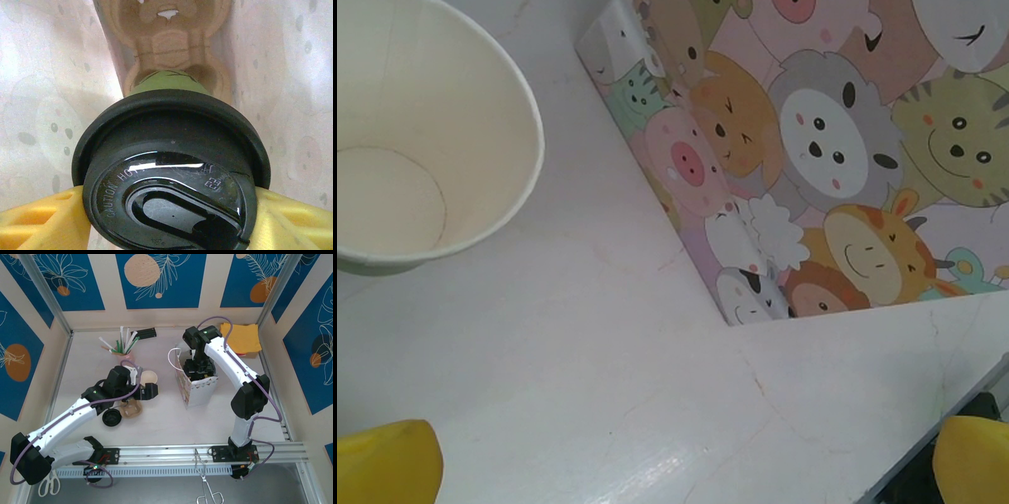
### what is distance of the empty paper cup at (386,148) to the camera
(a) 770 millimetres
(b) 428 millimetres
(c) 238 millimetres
c

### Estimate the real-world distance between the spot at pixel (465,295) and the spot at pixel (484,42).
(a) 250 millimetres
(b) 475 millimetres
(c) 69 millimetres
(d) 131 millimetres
d

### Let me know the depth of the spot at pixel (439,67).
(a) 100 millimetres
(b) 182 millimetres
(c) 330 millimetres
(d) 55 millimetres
b

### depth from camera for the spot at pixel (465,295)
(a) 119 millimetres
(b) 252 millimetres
b

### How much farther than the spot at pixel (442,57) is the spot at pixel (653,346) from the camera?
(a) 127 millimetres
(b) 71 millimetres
a

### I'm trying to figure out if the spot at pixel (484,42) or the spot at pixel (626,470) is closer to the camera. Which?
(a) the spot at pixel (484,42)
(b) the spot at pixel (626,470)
a

